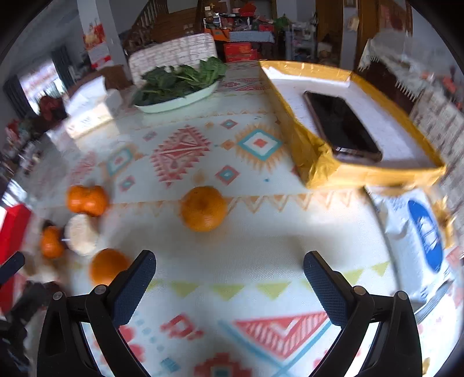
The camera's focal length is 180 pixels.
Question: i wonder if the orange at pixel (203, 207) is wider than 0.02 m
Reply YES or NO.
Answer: YES

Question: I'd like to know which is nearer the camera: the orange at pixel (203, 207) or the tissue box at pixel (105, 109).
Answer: orange

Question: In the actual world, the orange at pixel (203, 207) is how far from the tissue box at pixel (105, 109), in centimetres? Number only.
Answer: 35.2

